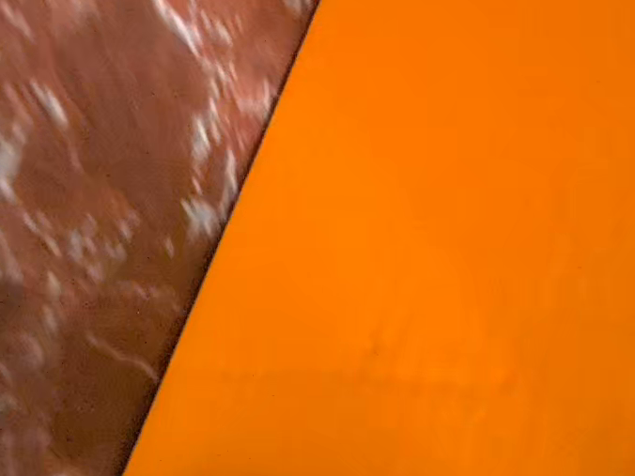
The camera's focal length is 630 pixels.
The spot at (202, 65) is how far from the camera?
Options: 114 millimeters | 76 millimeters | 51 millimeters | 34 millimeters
114 millimeters
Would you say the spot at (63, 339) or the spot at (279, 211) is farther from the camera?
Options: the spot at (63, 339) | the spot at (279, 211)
the spot at (279, 211)
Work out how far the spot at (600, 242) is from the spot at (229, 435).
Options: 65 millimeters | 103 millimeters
65 millimeters
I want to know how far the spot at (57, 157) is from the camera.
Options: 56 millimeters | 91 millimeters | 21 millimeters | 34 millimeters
91 millimeters
